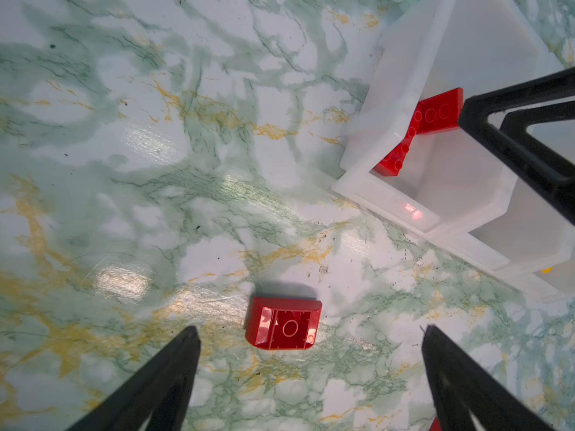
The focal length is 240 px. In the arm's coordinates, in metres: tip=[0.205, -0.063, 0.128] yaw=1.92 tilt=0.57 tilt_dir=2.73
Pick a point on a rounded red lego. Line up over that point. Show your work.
Rounded red lego: pixel (282, 324)
Spot straight below the gripper: (249, 256)
Offset right in the image ≈ 0.021 m
Offset up in the image ≈ -0.049 m
Image right, in the arm's axes = (cos(yaw), sin(yaw)) = (cos(1.92), sin(1.92)) = (-0.342, 0.940)
Image up, in the arm's axes = (-sin(yaw), cos(yaw)) = (-0.940, -0.342)
Move = offset right × image right + offset up × image up = 0.021 × (-0.342, 0.940) + (-0.049) × (-0.940, -0.342) = (0.039, 0.036) m
Target = tip + move = (0.205, -0.063) + (0.039, 0.036) = (0.244, -0.027) m
Distance to move = √(0.039² + 0.036²) = 0.053 m
Lined up to begin with (within 0.02 m)? 0.053 ≥ 0.02, so no
